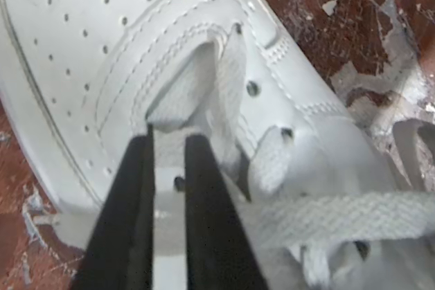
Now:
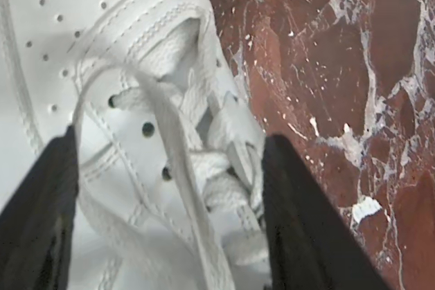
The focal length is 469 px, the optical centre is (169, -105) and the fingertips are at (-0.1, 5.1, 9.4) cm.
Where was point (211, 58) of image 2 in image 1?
[235, 88]
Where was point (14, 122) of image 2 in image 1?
[68, 172]
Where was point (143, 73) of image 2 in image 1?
[156, 123]
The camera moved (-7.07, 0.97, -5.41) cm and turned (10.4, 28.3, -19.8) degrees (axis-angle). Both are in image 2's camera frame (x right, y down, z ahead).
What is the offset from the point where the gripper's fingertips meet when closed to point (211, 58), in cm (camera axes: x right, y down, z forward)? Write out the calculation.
Same point in image 1: (235, 88)
Lens distortion: small
Without the rotation = (235, 88) rotated by (-10.4, -28.3, 19.8) degrees = (-111, 191)
Shift in x = -111 - 211 = -322 px
Pixels from centre = -111 - 169 = -280 px
Depth = (focal length × move right - pixels from centre × move ahead) / shift = (469 × (-7.07) - (-280) × (-5.41)) / (-322) = (-3315.83 - 1514.8) / (-322) = -4830.63 / (-322) = 15.0 cm
Right of the camera ≈ 1.4 cm
Down from the camera ≈ 4.9 cm
Offset = (right, down, depth) - fingertips = (1.4, 4.9, 15.0) - (-0.1, 5.1, 9.4) = (1.5, -0.2, 5.6) cm
Between the fingers? no
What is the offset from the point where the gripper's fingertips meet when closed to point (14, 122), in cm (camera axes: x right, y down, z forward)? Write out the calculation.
Same point in image 1: (68, 172)
Lens distortion: small
Without the rotation = (68, 172) rotated by (-10.4, -28.3, 19.8) degrees = (-459, 312)
Shift in x = -459 - 14 = -473 px
Pixels from centre = -459 - 169 = -628 px
Depth = (focal length × move right - pixels from centre × move ahead) / shift = (469 × (-7.07) - (-628) × (-5.41)) / (-473) = (-3315.83 - 3397.48) / (-473) = -6713.31 / (-473) = 14.2 cm
Right of the camera ≈ -4.7 cm
Down from the camera ≈ 6.4 cm
Offset = (right, down, depth) - fingertips = (-4.7, 6.4, 14.2) - (-0.1, 5.1, 9.4) = (-4.6, 1.3, 4.8) cm
Between the fingers? no
